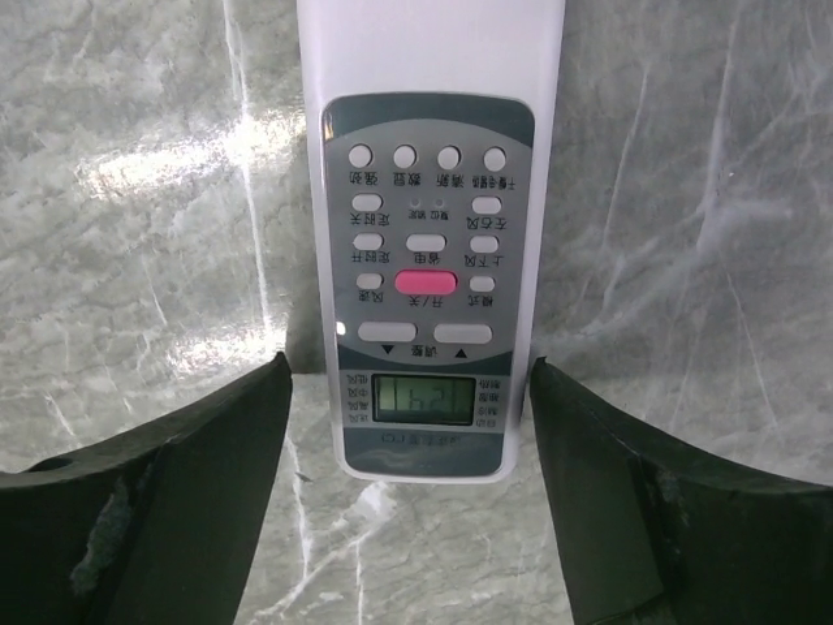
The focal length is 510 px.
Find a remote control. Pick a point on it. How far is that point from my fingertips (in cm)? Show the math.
Where the fingertips would meet: pixel (407, 373), depth ≈ 14.9 cm
Remote control: pixel (430, 94), depth ≈ 10.6 cm
Ahead = object depth − fingertip depth = 10.6 − 14.9 = -4.3 cm
Right of the fingertips ≈ 0.6 cm
Down from the fingertips ≈ -6.3 cm
Total distance = √(ahead² + right² + down²) = √((-4.3)² + 0.6² + (-6.3)²) = 7.7 cm
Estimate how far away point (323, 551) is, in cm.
18.9
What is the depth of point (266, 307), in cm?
14.6
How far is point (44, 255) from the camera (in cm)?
14.2
